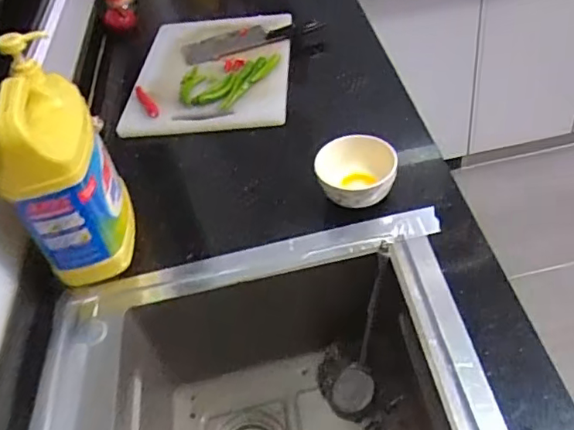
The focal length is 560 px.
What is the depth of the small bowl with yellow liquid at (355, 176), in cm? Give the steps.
Edge pixels: (313, 166), (398, 166)
Physical span ≈ 12.8 cm
Span in pixels = 398 − 313 = 85 px
Distance = focal length × physical span / span in pixels = 560 × 12.8 / 85 = 84.3 cm
